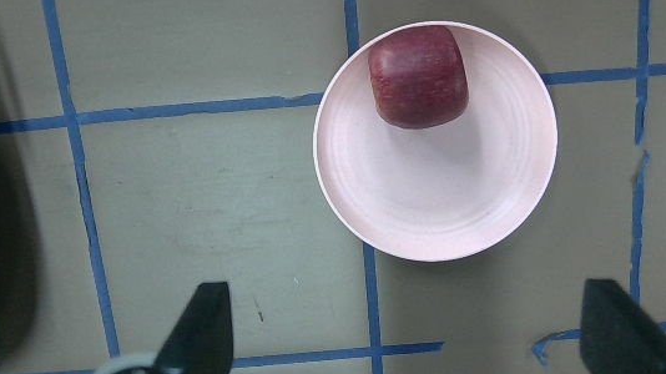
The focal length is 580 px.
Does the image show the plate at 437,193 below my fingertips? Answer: Nope
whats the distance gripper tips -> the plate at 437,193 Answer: 34.2 cm
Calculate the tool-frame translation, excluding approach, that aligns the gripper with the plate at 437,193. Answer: Right: 4.4 cm, then down: 6.4 cm
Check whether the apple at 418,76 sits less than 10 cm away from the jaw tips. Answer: Nope
